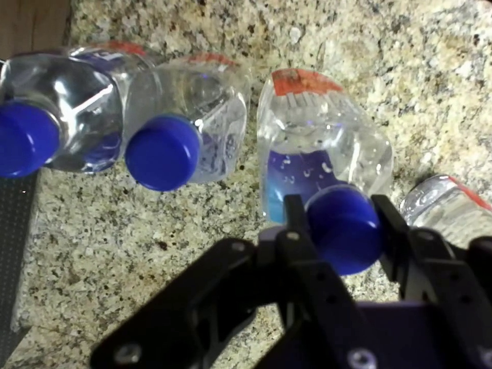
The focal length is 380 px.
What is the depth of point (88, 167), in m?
0.20
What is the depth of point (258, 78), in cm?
32.3
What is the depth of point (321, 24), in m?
0.31
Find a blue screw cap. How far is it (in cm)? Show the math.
Position in the image: (13, 132)
Opposite edges: (1, 105), (27, 175)
Size in pixels = √((27 - 1)² + (175 - 105)²) = 75 px
True size ≈ 3.1 cm
Depth = focal length · true size / size in pixels = 380 · 3.1 / 75 = 15.7 cm
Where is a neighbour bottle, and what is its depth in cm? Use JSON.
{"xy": [324, 149], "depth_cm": 19.1}
